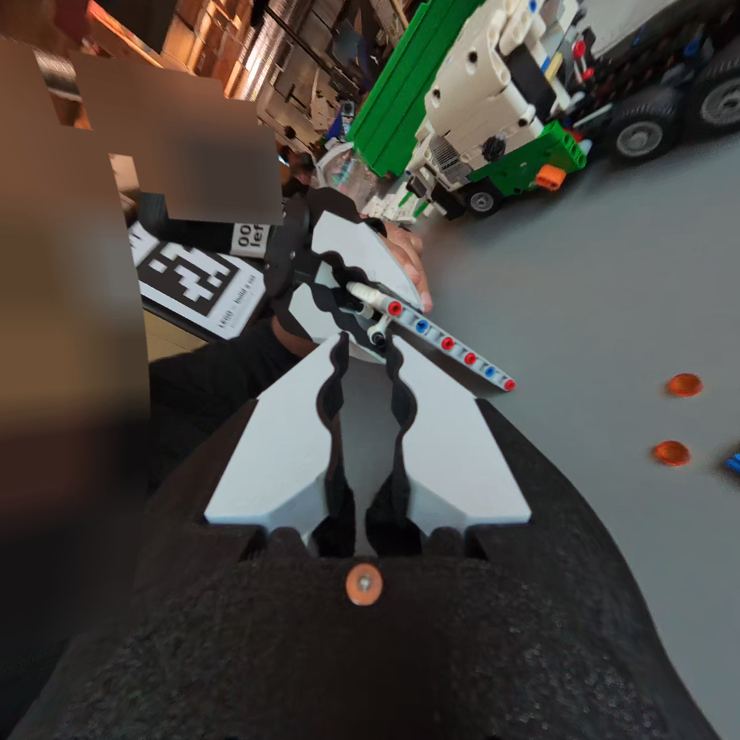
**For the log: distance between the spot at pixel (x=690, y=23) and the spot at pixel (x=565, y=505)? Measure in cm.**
approximately 21.9 centimetres

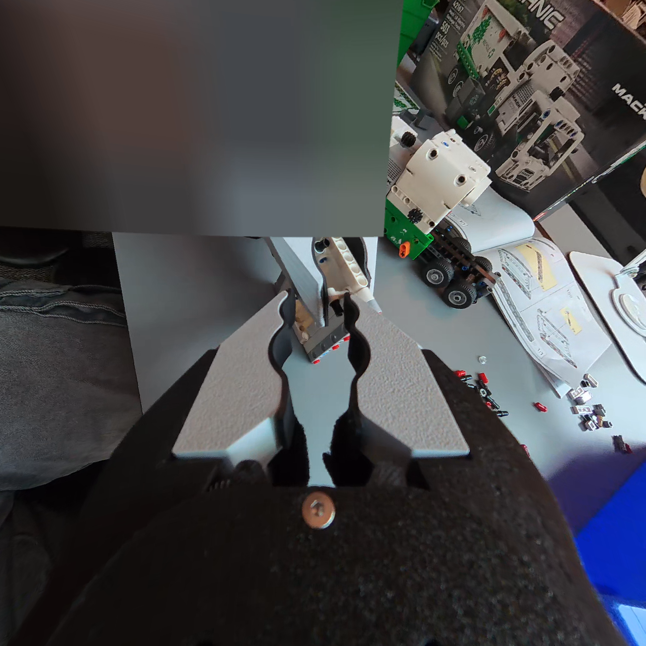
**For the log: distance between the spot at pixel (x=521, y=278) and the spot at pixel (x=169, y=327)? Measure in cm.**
approximately 39.6 centimetres

